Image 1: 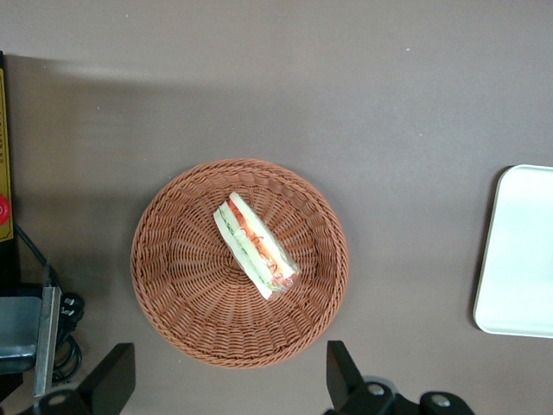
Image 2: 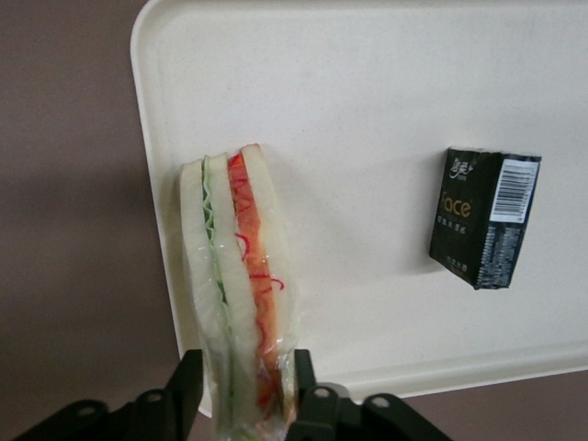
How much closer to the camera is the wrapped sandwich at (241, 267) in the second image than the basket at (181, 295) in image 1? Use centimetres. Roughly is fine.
35 cm

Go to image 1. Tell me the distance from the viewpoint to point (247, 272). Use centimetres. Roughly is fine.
about 39 cm

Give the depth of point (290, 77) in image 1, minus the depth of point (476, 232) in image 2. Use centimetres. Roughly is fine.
27 cm

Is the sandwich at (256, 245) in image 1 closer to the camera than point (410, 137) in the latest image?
no

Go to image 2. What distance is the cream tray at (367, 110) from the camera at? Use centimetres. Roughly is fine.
about 21 cm

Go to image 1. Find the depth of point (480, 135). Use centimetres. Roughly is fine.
about 49 cm

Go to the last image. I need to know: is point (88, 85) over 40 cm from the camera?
no

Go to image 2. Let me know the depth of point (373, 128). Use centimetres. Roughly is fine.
about 22 cm

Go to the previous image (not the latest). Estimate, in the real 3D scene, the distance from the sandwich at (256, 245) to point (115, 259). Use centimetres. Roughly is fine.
about 24 cm

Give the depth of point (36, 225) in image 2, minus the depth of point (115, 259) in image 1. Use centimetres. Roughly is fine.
-29 cm

